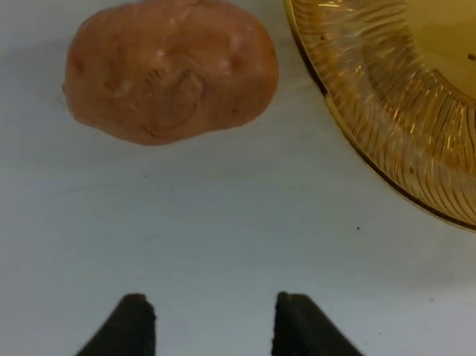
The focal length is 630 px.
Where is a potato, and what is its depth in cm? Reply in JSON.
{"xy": [172, 73], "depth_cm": 25.3}
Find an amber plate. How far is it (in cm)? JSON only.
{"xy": [468, 24], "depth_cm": 32.7}
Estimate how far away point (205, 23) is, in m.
0.258
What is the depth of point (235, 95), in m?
0.264
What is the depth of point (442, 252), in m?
0.305
